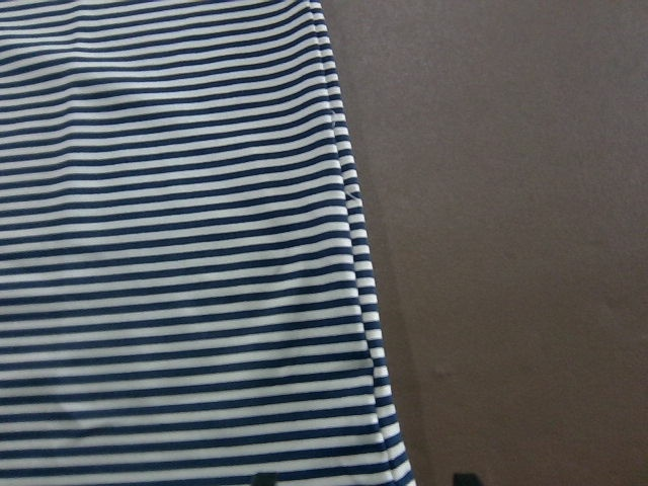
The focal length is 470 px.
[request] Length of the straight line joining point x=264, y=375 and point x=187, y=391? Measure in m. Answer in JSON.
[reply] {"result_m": 0.028}
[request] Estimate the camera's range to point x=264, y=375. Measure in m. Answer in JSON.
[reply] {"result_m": 0.166}
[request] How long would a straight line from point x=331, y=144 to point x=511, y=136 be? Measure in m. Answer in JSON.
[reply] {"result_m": 0.073}
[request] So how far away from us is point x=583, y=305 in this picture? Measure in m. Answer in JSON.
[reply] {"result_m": 0.168}
